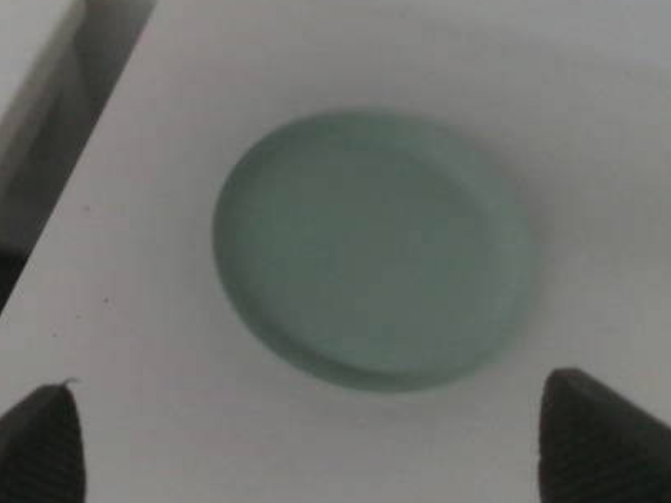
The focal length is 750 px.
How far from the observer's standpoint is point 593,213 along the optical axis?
0.486 meters

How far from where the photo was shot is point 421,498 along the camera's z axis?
0.388 meters

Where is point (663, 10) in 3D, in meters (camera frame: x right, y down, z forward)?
(0.214, -0.158, 0.504)

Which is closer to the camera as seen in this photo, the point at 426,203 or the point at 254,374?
the point at 254,374

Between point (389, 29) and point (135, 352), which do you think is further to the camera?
point (389, 29)

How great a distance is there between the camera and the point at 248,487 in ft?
1.247

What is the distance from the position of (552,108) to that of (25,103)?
0.351 metres

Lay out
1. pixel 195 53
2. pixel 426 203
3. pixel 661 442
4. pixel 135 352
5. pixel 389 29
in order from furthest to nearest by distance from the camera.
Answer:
pixel 389 29 > pixel 195 53 > pixel 426 203 > pixel 135 352 > pixel 661 442

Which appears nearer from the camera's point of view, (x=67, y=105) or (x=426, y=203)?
(x=426, y=203)

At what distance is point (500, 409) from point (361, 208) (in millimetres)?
143

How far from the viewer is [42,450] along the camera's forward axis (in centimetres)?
9.8

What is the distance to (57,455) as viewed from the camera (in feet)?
0.339

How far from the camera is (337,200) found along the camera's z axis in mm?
464

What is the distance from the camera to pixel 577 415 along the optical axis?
0.106m

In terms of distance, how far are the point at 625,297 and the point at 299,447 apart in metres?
0.215

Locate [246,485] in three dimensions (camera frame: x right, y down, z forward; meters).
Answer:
(-0.045, 0.118, 0.380)

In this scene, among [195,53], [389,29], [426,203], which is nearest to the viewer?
[426,203]

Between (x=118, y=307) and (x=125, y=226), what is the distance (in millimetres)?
53

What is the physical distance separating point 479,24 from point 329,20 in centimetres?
10.8

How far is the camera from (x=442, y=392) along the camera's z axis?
417 millimetres

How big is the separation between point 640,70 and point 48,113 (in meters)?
0.417

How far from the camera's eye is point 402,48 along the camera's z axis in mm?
537

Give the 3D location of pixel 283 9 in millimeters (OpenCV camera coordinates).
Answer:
(-38, -176, 541)
